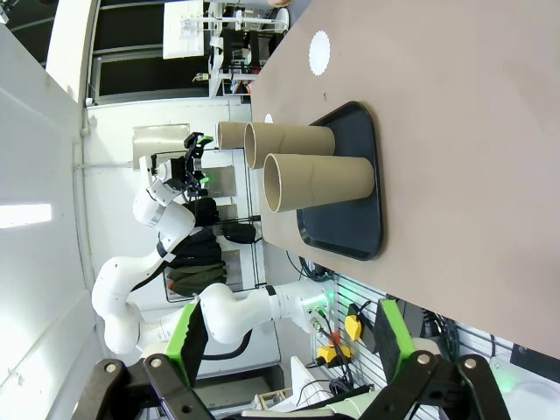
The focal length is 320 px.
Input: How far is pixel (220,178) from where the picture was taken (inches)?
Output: Around 165.0 inches
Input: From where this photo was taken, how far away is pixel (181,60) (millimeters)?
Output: Around 3926 millimeters
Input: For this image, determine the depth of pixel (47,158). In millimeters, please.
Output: Around 2548 millimeters
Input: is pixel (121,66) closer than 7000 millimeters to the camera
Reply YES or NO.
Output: YES
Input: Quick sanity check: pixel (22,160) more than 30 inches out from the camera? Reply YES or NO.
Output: YES
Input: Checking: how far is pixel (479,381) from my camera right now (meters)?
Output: Around 0.080 meters
